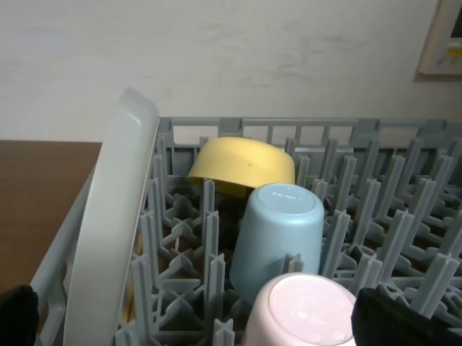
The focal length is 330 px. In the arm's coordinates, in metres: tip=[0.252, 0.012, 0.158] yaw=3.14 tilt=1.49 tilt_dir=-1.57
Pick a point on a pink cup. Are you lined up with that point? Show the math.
Pink cup: pixel (308, 321)
Going straight down, the gripper lands: below the picture
Offset right in the picture: about 0.056 m
Offset up in the picture: about 0.042 m
Picture right, in the arm's axes = (cos(yaw), sin(yaw)) = (cos(3.14), sin(3.14)) = (-1.000, 0.002)
Picture up, in the arm's axes = (-sin(yaw), cos(yaw)) = (-0.002, -1.000)
Move = offset right * picture right + offset up * picture up = 0.056 * (-1.000, 0.002) + 0.042 * (-0.002, -1.000) = (-0.056, -0.042) m
Goal = tip + move = (0.252, 0.012) + (-0.056, -0.042) = (0.196, -0.030) m
Distance to move = sqrt((-0.056)^2 + (-0.042)^2) = 0.070 m
Lined up (within 0.02 m)? 0.070 >= 0.02, so no
